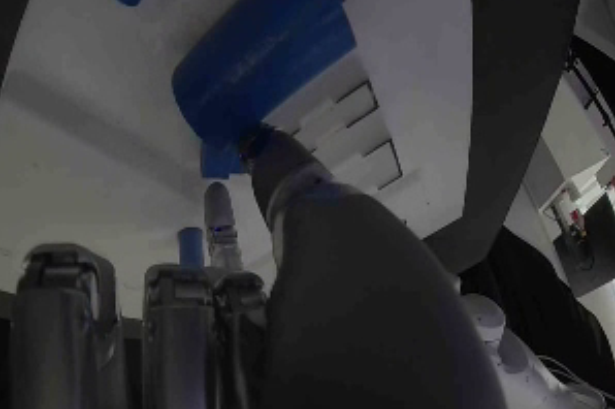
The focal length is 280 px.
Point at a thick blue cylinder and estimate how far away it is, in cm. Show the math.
Location: (263, 54)
Endpoints: (229, 11), (293, 92)
Apparent span = sqrt((293 - 229)^2 + (92 - 11)^2) = 103 px
True span ≈ 3.1 cm
Depth = focal length * true span / apparent span = 280 * 3.1 / 103 = 8.4 cm
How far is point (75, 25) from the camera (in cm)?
7.2
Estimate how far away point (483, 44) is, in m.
0.12
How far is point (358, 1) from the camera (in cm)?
9.6
